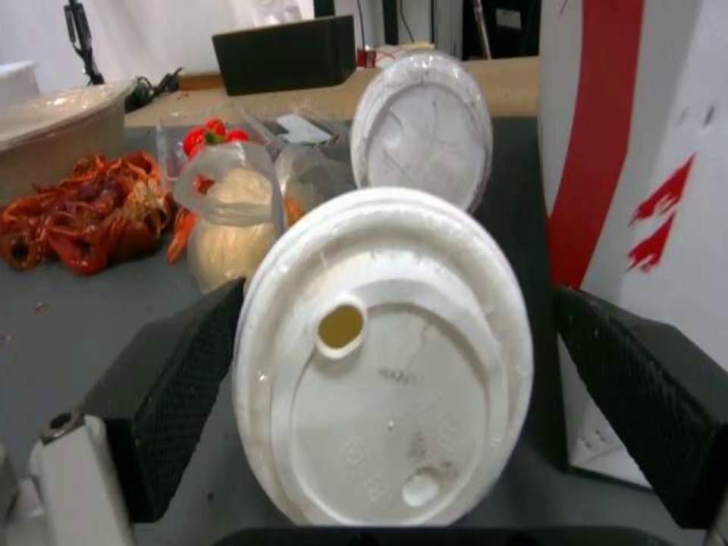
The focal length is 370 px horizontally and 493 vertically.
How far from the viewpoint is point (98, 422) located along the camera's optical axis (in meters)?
0.070

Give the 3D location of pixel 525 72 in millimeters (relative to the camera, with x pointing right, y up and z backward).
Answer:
(237, 219, -534)

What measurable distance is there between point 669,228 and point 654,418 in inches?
1.42

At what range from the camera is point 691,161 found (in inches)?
3.28

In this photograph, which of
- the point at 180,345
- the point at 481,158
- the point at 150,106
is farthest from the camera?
the point at 150,106

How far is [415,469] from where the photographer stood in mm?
103

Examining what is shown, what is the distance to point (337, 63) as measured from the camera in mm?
626

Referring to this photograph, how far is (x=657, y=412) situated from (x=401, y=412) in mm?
58

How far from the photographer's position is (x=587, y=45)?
13.6 cm

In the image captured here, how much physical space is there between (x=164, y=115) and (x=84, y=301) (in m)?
0.477

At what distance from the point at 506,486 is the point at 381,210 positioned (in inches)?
3.73

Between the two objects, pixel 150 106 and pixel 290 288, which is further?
pixel 150 106

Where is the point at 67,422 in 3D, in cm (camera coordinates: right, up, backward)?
(-5.8, -2.2, -7.0)

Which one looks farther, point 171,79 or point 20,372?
point 171,79

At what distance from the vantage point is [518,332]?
9.9 centimetres

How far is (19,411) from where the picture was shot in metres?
0.202

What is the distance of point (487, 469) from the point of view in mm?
104

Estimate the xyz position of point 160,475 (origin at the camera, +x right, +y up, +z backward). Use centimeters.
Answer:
(-4.3, -3.2, -7.6)

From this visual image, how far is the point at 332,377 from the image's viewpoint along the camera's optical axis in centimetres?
9.7

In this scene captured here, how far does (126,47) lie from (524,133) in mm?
951

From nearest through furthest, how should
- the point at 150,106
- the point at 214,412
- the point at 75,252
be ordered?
1. the point at 214,412
2. the point at 75,252
3. the point at 150,106

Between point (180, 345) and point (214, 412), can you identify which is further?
point (214, 412)

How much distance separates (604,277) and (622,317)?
0.017 metres
